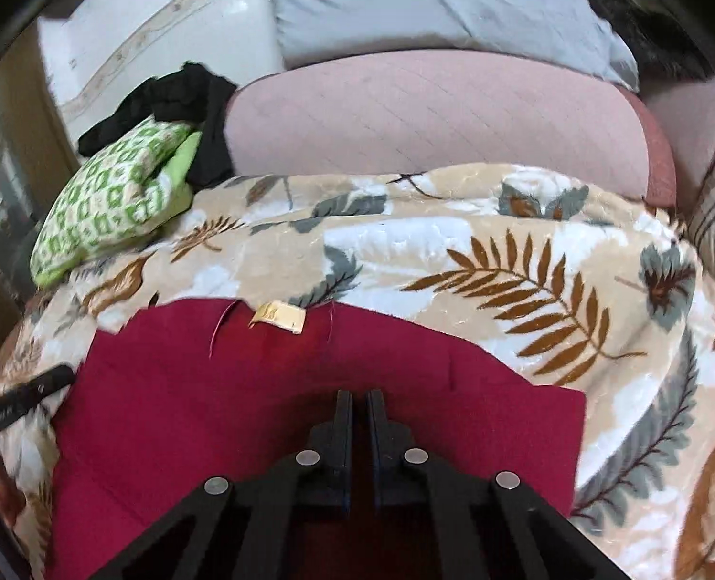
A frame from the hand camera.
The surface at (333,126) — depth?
34.0 cm.

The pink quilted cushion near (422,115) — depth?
30.6 cm.

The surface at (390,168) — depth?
34.4 cm.

